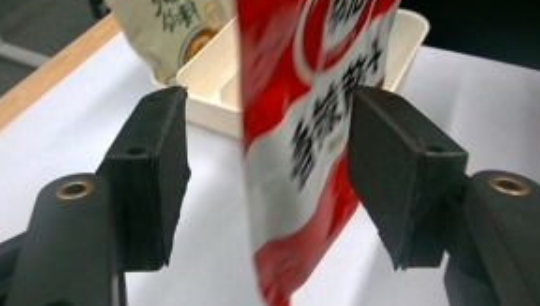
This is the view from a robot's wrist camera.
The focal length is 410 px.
[INFO] which farther the spot at (398, 158) vs the spot at (276, 83): The spot at (276, 83).
[INFO] the spot at (312, 295) distance from viewpoint: 30 cm.
[INFO] the spot at (392, 235) depth from viewpoint: 9 cm.
[INFO] camera proximity the spot at (66, 42) vs the spot at (6, 201): The spot at (6, 201).
[INFO] distance camera to the spot at (494, 222): 7 cm.
